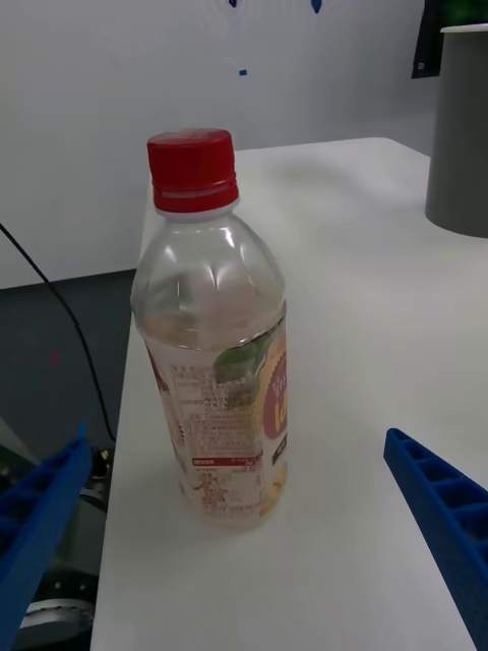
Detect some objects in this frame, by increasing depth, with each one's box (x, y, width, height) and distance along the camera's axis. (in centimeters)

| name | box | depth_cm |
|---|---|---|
| plastic bottle | [131, 129, 156, 397] | 14.9 |
| gray plant pot | [426, 24, 62, 213] | 52.1 |

